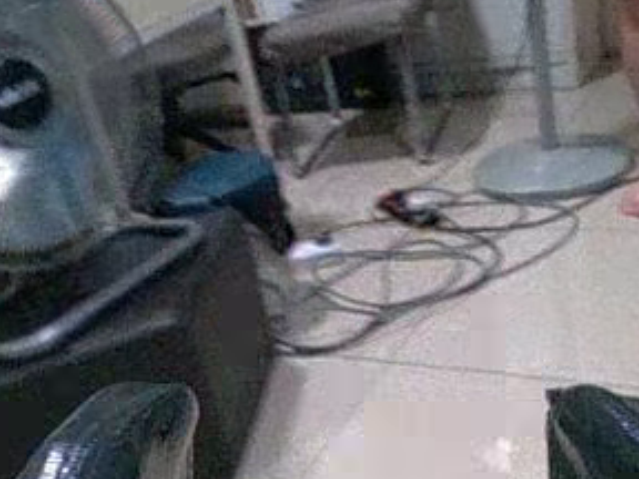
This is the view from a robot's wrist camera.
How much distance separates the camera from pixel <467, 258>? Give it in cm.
170cm.
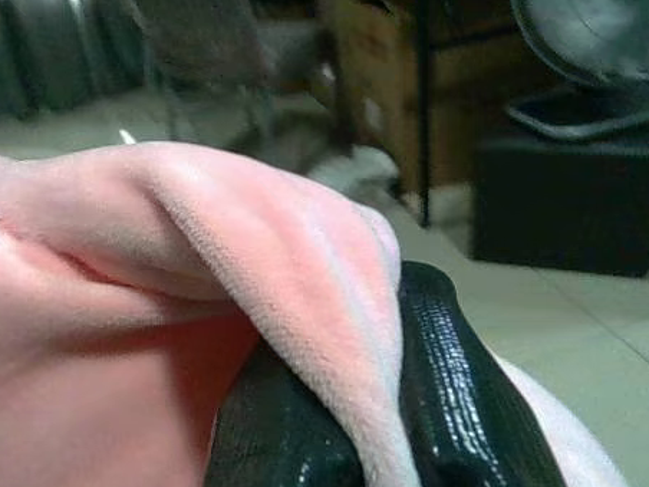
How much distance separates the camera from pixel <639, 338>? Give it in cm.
107cm.
